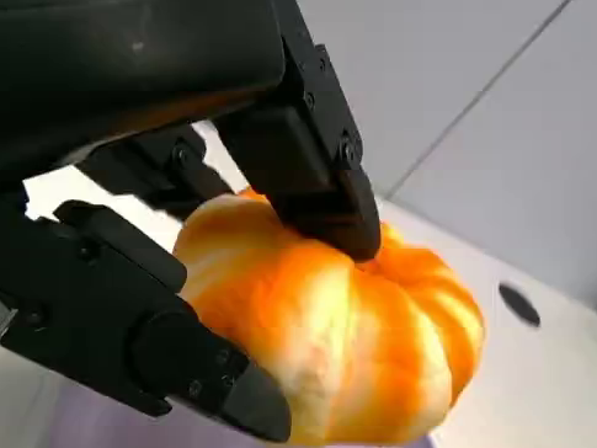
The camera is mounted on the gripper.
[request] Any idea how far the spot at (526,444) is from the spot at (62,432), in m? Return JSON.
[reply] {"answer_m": 0.304}
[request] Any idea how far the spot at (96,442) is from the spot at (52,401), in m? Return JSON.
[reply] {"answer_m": 0.026}
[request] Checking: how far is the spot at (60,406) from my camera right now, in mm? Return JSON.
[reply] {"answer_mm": 199}
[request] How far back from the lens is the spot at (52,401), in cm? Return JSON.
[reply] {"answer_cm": 20.0}
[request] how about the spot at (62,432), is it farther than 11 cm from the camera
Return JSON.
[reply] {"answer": true}
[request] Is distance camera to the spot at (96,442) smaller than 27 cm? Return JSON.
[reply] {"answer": true}
